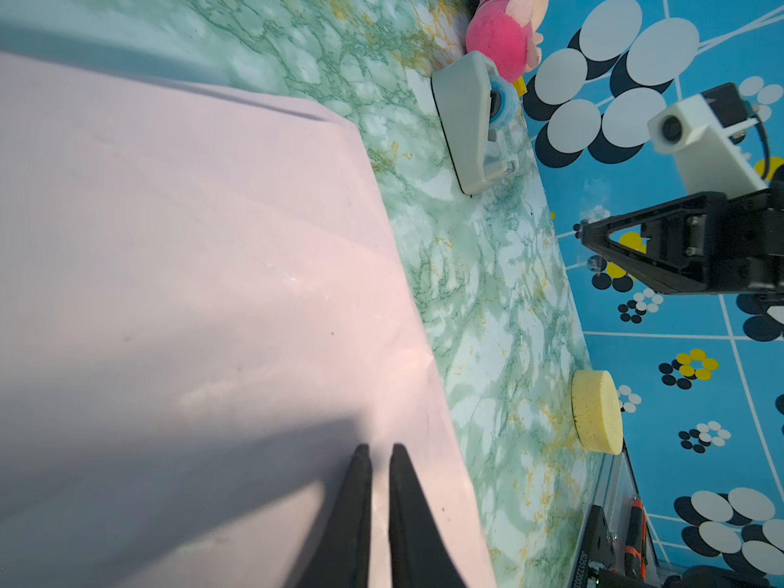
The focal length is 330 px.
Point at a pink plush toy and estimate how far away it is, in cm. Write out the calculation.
Location: (502, 35)
Endpoints: (466, 34), (539, 43)
Size in pixels = √((539 - 466)² + (43 - 34)²) = 74 px
Physical size ≈ 8.2 cm
Distance = focal length × physical size / size in pixels = 330 × 8.2 / 74 = 36.6 cm
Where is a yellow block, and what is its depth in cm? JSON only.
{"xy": [597, 407], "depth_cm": 42.5}
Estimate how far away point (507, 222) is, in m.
0.400
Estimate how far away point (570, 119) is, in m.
0.546
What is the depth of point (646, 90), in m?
0.482
